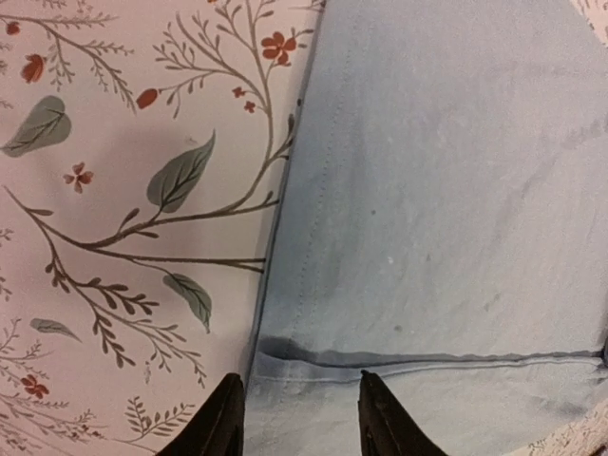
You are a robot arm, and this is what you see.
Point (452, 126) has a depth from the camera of 0.13m.
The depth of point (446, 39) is 0.13m.
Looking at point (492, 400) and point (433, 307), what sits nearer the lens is point (433, 307).
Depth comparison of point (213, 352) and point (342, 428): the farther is point (342, 428).
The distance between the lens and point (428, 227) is 0.14m.
